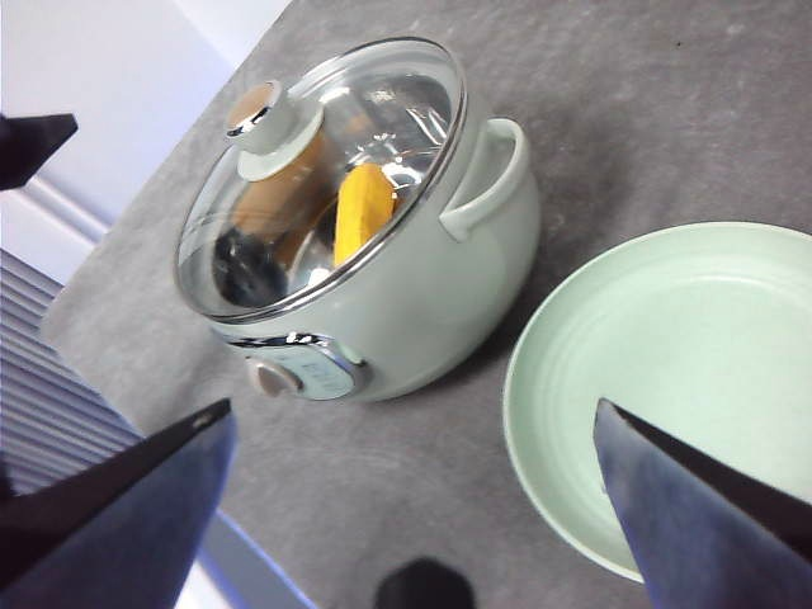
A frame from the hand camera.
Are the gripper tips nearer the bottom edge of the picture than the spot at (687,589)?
No

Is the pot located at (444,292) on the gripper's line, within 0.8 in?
No

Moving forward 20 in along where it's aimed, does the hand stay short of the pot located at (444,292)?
No

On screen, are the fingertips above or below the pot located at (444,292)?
Below

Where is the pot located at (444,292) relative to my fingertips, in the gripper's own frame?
0.7 in to the right / 1.8 in down / 8.1 in forward

